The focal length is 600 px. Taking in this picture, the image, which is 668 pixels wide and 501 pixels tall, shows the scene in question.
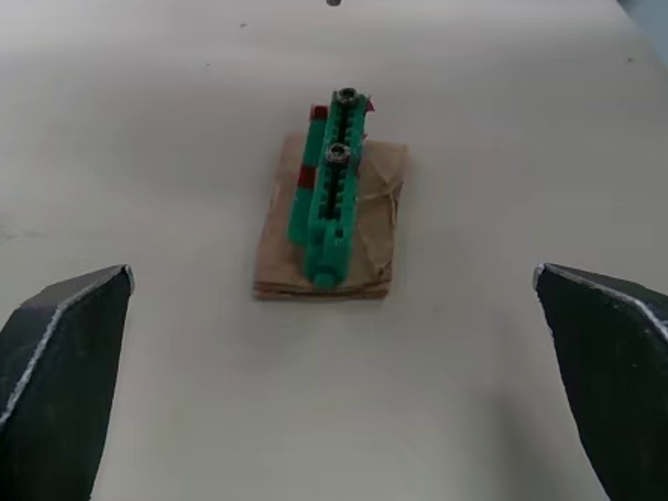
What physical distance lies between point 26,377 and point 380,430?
59 mm

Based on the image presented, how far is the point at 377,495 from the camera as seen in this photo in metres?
0.094

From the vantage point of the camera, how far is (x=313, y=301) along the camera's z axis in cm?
11.6

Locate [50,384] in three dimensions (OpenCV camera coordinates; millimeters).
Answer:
(-33, 15, 66)

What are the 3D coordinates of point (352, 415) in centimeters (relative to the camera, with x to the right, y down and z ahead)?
(0.3, 2.8, 10.2)

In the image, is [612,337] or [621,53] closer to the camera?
[612,337]

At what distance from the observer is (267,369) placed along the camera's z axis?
10.7cm

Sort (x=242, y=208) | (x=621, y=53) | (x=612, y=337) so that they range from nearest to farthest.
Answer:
(x=612, y=337), (x=242, y=208), (x=621, y=53)

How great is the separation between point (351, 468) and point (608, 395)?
0.040 metres

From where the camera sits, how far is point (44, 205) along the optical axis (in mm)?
130

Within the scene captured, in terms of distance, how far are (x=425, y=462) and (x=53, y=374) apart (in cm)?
6.0

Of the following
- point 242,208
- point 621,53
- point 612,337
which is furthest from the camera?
point 621,53

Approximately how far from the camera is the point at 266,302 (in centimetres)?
11.6

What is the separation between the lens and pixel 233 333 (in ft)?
0.365

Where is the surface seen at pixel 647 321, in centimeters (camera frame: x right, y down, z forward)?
(3.7, 0.8, 7.4)

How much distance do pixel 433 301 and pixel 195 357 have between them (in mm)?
47

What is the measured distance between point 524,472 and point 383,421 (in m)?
0.023

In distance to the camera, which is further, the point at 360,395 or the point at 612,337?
the point at 360,395

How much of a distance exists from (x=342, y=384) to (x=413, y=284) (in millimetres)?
27

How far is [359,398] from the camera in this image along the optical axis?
0.343 ft

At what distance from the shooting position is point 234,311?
114 mm

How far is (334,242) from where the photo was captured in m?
0.107
